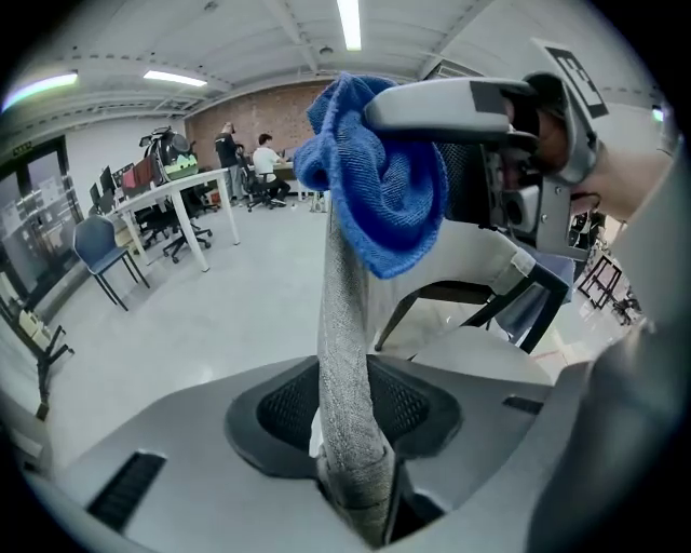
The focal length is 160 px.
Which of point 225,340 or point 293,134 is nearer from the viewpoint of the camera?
point 225,340

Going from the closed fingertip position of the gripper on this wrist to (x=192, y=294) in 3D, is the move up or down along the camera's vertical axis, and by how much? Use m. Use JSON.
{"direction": "down", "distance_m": 0.074}

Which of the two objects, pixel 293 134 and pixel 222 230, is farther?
pixel 293 134

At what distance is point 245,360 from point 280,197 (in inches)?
117.82

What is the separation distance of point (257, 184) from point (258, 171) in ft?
0.735

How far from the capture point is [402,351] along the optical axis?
75.9 cm

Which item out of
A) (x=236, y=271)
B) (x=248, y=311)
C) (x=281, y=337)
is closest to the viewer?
(x=281, y=337)

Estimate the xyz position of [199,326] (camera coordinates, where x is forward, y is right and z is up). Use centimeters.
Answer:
(78.9, -87.6, -30.2)

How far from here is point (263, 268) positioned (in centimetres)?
128.2

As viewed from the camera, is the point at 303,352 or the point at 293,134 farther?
the point at 293,134

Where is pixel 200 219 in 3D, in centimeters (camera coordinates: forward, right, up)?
(244.2, -271.3, 111.4)

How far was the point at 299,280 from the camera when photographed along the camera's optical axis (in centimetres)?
118.3

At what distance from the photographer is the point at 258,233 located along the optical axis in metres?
1.838

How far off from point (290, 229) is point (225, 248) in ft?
2.641

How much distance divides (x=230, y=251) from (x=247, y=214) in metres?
1.366

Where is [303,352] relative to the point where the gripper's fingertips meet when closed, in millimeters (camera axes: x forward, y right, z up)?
(641, -195, -318)

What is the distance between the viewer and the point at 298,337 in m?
0.813

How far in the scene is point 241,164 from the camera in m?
2.552

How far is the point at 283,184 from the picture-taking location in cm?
273.3

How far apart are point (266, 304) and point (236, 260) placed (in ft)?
2.301

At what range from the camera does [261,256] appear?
1423 mm

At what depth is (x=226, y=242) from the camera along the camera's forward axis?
1651 mm

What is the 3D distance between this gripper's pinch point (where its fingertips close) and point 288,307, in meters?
0.935

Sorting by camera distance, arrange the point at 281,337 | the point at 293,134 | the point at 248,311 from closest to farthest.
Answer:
the point at 281,337, the point at 248,311, the point at 293,134

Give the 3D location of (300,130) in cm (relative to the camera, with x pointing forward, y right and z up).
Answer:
(270.9, -87.5, 315.5)

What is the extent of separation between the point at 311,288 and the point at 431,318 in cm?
81.2
